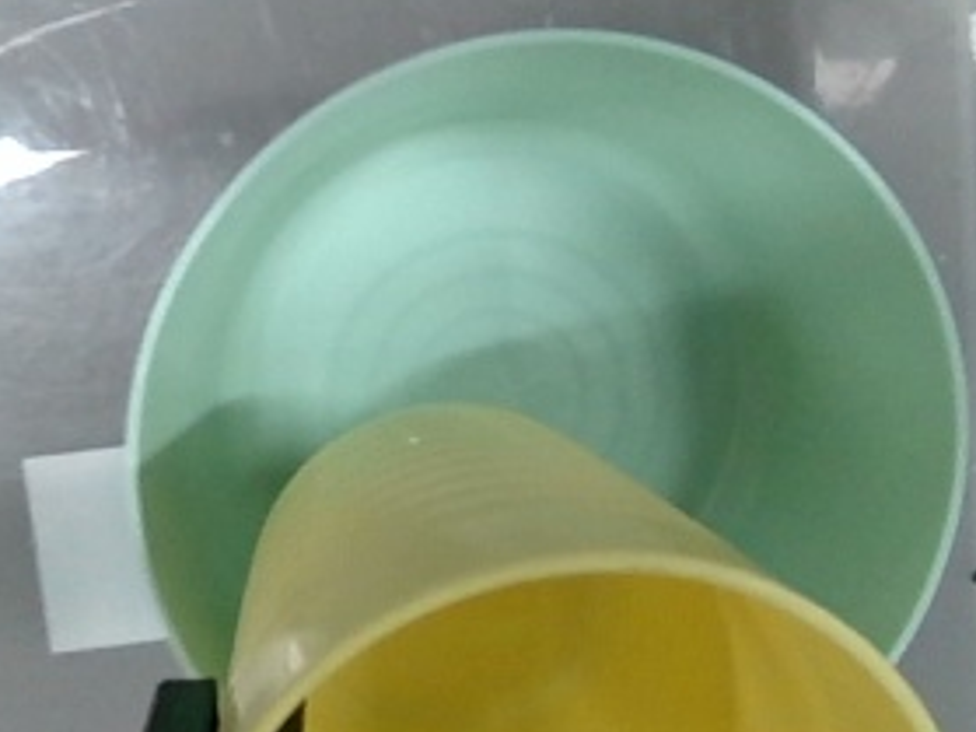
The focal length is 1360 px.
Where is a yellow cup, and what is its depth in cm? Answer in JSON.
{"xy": [533, 670], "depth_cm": 22.3}
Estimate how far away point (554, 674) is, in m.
0.222
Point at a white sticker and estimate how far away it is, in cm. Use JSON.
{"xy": [99, 604], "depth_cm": 24.0}
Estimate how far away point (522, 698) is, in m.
0.221
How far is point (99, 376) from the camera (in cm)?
23.4
